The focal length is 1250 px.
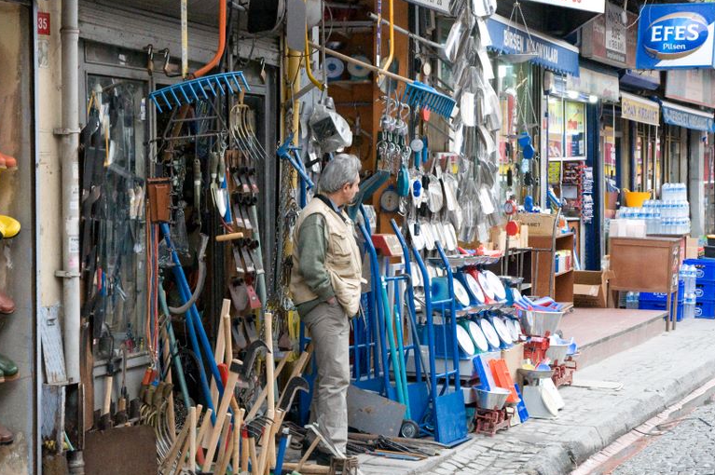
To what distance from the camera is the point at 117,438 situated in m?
6.82

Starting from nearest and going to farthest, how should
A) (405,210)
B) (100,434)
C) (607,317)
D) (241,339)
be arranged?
1. (100,434)
2. (241,339)
3. (405,210)
4. (607,317)

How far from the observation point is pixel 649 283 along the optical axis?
1694 centimetres

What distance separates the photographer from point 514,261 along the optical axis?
1463cm

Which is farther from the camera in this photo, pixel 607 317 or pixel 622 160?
pixel 622 160

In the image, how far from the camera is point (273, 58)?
9540 millimetres

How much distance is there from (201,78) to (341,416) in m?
2.26

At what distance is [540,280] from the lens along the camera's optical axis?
15.1 metres

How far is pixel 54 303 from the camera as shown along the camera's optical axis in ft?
22.2

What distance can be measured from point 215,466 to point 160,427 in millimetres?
683

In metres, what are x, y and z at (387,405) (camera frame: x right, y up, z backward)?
(0.21, -1.17, -8.69)

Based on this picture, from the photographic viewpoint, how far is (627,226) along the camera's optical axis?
1750 cm

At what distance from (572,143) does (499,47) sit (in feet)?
17.2

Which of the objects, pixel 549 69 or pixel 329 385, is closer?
pixel 329 385

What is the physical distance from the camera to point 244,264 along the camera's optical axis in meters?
8.71

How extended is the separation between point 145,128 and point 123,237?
29.5 inches

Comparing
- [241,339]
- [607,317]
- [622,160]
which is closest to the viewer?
[241,339]

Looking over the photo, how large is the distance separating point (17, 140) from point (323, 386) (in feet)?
8.00

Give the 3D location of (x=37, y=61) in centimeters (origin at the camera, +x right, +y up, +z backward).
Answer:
(-171, 95, -664)

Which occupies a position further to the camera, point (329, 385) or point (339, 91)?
point (339, 91)

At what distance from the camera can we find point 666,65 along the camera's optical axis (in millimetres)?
19218

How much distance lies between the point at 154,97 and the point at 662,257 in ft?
35.1

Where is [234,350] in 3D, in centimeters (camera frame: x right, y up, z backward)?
(-89, -82, -897)
